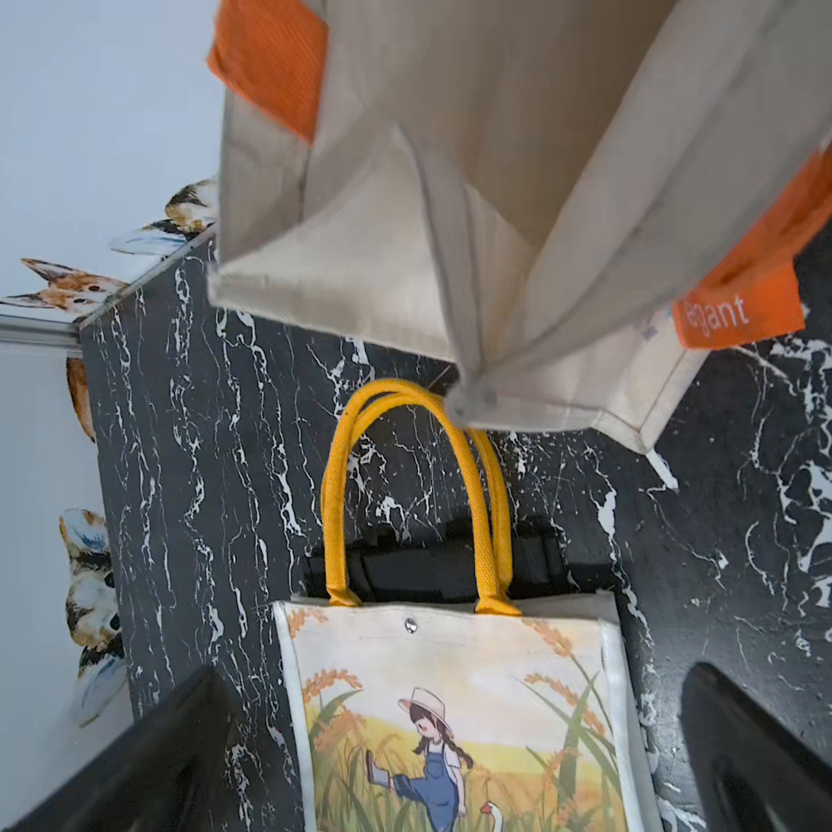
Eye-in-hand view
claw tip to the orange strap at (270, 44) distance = 18.9 cm
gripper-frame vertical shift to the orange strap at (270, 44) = 12.4 cm up
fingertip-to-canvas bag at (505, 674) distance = 26.9 cm
